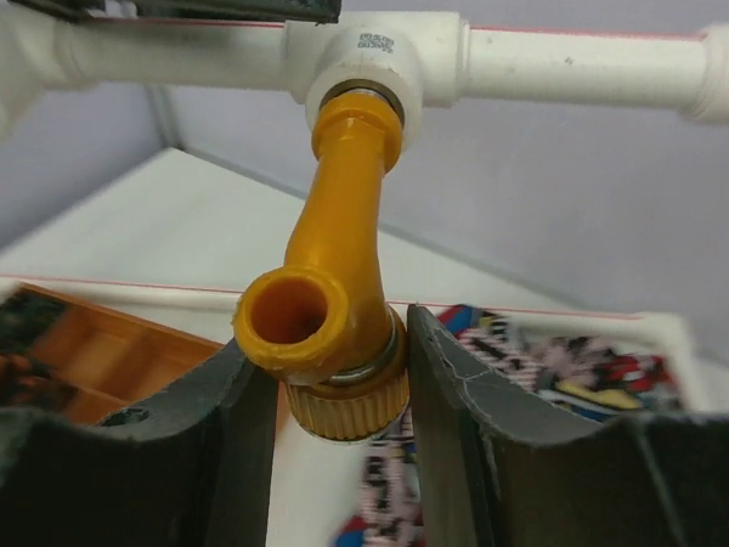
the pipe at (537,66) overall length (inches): 3.2
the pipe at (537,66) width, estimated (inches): 0.9
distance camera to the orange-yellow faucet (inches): 4.5
